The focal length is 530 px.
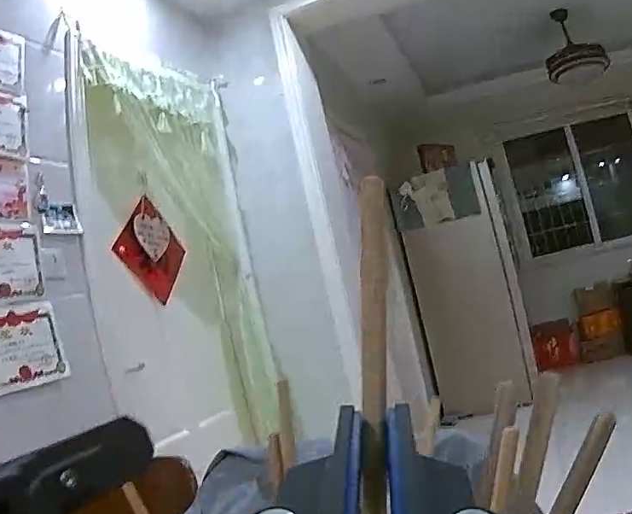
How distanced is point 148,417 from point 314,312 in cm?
90.6

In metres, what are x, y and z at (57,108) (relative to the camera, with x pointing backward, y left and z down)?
(-1.483, 0.822, -0.472)

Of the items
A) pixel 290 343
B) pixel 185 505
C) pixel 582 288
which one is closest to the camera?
pixel 185 505

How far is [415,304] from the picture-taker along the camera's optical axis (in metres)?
3.624

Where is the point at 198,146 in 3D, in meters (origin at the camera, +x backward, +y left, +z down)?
(-2.203, 0.509, -0.475)

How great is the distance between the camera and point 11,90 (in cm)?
131.3

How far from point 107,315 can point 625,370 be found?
3.573 meters

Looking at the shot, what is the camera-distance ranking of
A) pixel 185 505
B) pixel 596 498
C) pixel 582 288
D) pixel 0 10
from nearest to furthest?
pixel 185 505
pixel 0 10
pixel 596 498
pixel 582 288

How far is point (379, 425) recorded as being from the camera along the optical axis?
119 mm

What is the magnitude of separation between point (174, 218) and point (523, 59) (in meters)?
3.284

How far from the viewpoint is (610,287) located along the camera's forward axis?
13.411ft

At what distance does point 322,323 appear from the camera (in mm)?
2313

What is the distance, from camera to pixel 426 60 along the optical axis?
379.5 centimetres

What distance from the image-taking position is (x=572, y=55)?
3107 mm

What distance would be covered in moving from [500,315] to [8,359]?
3.044 metres

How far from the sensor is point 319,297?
2.320 m

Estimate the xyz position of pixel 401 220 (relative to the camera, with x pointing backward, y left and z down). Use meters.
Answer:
(-3.666, -0.594, -0.257)

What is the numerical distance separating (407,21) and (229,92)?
144.9 cm

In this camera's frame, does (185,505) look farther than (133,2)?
No

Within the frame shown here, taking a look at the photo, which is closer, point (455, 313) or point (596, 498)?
point (596, 498)

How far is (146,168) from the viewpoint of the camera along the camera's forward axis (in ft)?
6.461

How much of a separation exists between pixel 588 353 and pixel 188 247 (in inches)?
139.20
